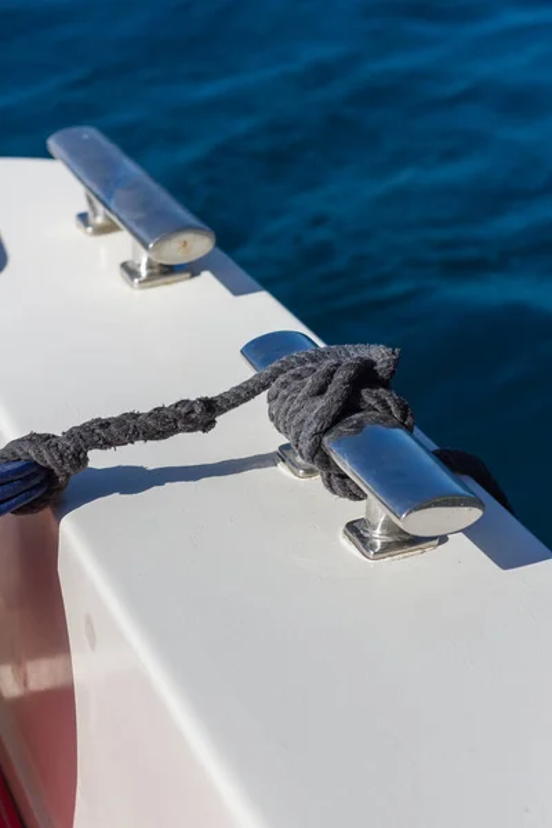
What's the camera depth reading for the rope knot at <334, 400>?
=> Roughly 4.3 ft.
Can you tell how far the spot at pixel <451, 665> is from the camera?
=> Roughly 4.0 ft.
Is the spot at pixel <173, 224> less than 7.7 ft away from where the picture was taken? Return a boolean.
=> True
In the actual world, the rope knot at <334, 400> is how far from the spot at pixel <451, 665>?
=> Roughly 0.7 ft.
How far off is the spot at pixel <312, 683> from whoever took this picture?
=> Roughly 4.0 ft.
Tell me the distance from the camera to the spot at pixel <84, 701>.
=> Roughly 4.4 ft.
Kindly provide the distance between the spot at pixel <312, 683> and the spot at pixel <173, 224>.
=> Roughly 1.7 ft.
